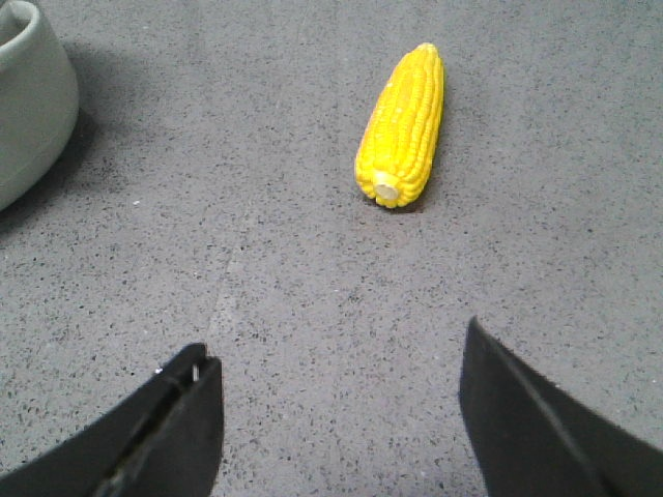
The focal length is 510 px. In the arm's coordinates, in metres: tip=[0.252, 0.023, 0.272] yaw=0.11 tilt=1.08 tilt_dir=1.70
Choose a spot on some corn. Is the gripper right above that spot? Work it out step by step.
Corn: at (397, 149)
Going straight down, the gripper lands: below the picture
Offset right in the picture ≈ 0.037 m
Offset up in the picture ≈ 0.212 m
Picture right, in the arm's axes = (cos(yaw), sin(yaw)) = (cos(0.11), sin(0.11)) = (0.994, 0.110)
Picture up, in the arm's axes = (-sin(yaw), cos(yaw)) = (-0.110, 0.994)
Move = offset right · picture right + offset up · picture up = 0.037 · (0.994, 0.110) + 0.212 · (-0.110, 0.994) = (0.013, 0.215) m
Target = tip + move = (0.252, 0.023) + (0.013, 0.215) = (0.265, 0.238) m
Distance to move = √(0.013² + 0.215²) = 0.215 m
Lined up (within 0.02 m)? 0.215 ≥ 0.02, so no
